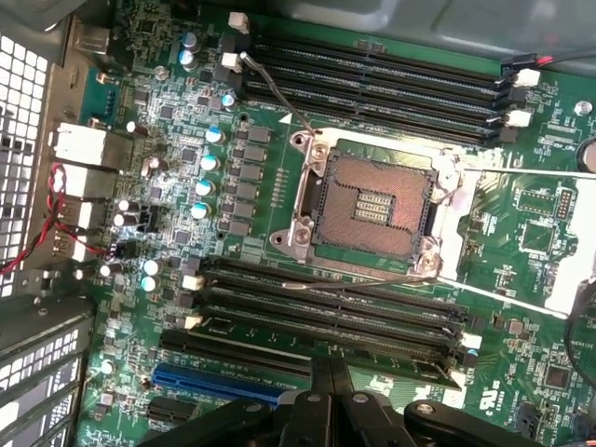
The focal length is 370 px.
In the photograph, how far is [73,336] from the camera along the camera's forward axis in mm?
195

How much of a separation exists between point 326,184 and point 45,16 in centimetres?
14.6

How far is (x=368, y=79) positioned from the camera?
19.7 cm

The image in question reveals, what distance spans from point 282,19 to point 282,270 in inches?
5.48

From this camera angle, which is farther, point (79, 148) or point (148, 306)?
point (148, 306)

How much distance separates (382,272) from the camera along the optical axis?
0.205 metres

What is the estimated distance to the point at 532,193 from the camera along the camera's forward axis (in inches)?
7.88

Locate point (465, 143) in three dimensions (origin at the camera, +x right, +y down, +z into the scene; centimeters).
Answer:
(9.2, -4.6, 19.9)

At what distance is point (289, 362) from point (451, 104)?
6.56 inches

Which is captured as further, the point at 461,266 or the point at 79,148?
the point at 461,266

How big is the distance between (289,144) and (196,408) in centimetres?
16.1

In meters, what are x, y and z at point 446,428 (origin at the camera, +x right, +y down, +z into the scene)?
(0.037, 0.050, 0.090)

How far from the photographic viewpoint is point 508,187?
20.0cm

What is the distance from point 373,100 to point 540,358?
0.565ft

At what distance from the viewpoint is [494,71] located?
195 millimetres

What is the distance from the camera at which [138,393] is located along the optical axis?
0.701ft

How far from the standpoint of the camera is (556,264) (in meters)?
0.201

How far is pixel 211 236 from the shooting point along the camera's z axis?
0.681ft

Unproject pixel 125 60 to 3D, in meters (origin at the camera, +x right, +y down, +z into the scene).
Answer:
(-0.093, -0.091, 0.197)

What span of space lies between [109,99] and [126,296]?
11.2cm
